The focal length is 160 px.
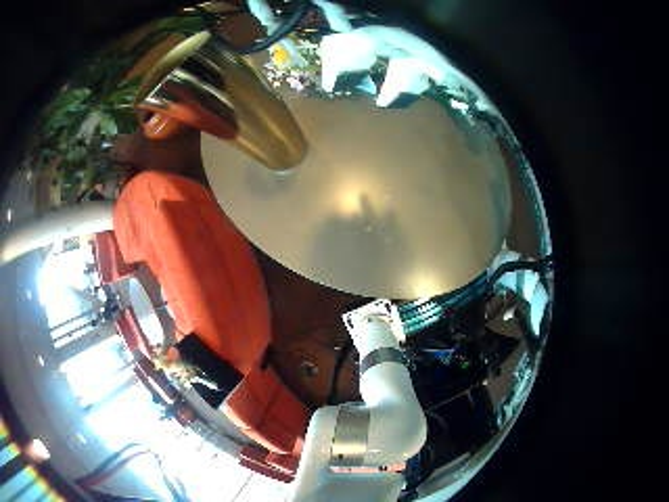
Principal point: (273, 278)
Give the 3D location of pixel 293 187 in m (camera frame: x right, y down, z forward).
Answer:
(0.043, -0.184, 0.287)

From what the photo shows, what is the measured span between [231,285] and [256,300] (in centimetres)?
24.4

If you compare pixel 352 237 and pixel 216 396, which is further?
pixel 216 396

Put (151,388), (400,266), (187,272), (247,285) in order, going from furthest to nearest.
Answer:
(151,388) → (247,285) → (187,272) → (400,266)

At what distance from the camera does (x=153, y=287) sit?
137.7 centimetres

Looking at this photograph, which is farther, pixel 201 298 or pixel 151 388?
pixel 151 388

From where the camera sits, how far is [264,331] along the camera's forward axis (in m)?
1.127

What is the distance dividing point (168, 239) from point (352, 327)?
845 millimetres

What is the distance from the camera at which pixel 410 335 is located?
0.320 meters

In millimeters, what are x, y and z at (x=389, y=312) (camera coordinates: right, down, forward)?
(286, 85, 321)

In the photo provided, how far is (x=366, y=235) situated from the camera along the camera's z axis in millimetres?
258

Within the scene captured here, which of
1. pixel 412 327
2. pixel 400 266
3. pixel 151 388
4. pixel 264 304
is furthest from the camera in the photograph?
pixel 151 388

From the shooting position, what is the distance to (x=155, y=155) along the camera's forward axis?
145.3 cm

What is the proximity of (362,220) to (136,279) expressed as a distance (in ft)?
6.324

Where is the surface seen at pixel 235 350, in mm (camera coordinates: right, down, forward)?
(-203, 394, 793)

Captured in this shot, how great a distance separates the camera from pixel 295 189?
0.939 ft

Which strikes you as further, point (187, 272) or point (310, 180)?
point (187, 272)

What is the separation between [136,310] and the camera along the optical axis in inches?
61.26

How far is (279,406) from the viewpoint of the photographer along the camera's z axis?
1.216m

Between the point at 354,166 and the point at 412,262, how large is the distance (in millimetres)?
211

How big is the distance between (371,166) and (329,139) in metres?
0.097

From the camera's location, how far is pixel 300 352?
1259mm

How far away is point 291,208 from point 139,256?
1769mm
